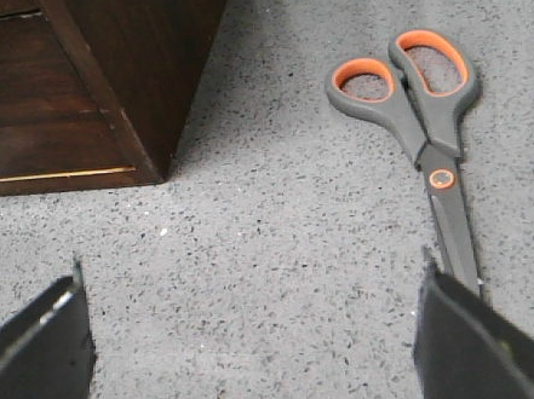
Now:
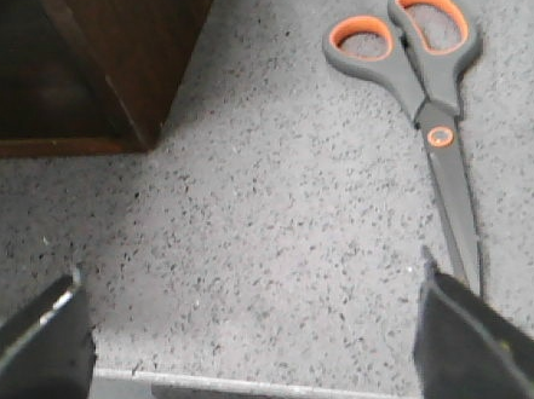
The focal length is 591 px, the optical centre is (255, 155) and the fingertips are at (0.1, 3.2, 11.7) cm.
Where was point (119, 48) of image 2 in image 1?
[132, 83]
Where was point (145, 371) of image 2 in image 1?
out of view
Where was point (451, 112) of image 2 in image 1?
[452, 154]
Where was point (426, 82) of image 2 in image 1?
[427, 124]
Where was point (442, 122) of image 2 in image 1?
[443, 164]
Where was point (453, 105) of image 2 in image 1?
[453, 147]
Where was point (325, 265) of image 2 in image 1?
[329, 308]
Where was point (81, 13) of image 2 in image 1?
[98, 49]
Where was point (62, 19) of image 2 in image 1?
[80, 56]
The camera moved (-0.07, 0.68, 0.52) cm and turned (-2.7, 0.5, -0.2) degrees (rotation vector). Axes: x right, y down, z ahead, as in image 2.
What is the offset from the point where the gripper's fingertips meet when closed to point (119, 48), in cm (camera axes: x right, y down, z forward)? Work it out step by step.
Match in image 1: (132, 83)
Lens distortion: small
With the camera's turn undone = (132, 83) rotated by (2.7, -0.5, 0.2) degrees = (126, 54)
Parallax in x = 126 - 119 = 7 px, too small to triangulate
Depth by eye ~ 29.5 cm
Right of the camera = (x - centre x) * depth / focal length = (119 - 255) * 29.5 / 591 = -6.8 cm
Down from the camera = (y - centre y) * depth / focal length = (48 - 155) * 29.5 / 591 = -5.3 cm
From the fingertips = (right, down, depth) - fingertips = (-6.8, -5.3, 29.5) - (0.1, 3.2, 11.7) = (-6.9, -8.5, 17.8) cm
Between the fingers? no
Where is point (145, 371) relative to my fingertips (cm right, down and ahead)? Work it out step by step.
Match in image 1: out of view, so can't triangulate
Depth by eye ~ 24.0 cm
Right of the camera = (x - centre x) * depth / focal length = (145 - 255) * 24.0 / 591 = -4.5 cm
Down from the camera = (y - centre y) * depth / focal length = (371 - 155) * 24.0 / 591 = 8.8 cm
From the fingertips = (right, down, depth) - fingertips = (-4.5, 8.8, 24.0) - (0.1, 3.2, 11.7) = (-4.6, 5.6, 12.3) cm
Between the fingers? no
